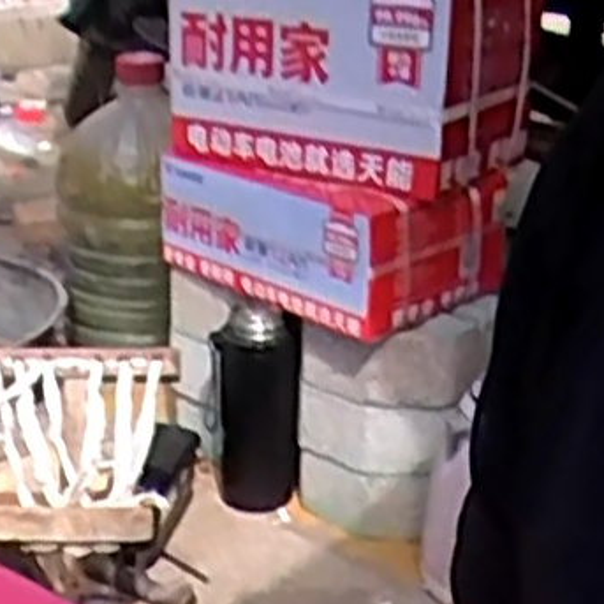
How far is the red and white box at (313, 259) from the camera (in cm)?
123.2
